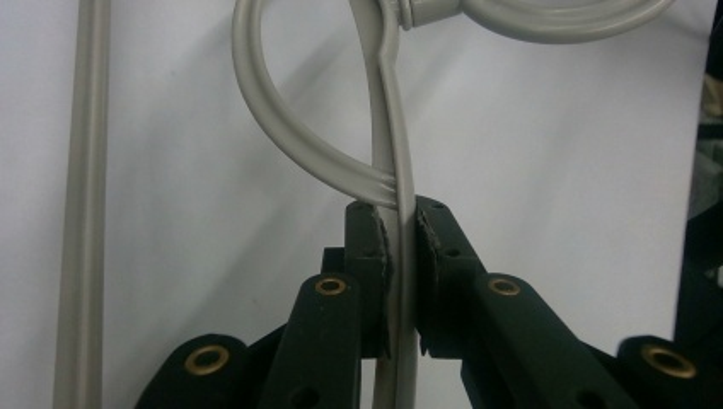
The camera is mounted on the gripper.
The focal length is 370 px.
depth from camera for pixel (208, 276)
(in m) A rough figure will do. Somewhere near 0.14 m.
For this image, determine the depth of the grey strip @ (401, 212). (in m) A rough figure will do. Its depth is about 0.10 m.
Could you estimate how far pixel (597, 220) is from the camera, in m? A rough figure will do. Roughly 0.19 m.
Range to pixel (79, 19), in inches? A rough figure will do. Estimated at 6 in.
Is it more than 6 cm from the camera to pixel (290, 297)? yes
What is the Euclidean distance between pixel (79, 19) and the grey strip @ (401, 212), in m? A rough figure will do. roughly 0.17 m
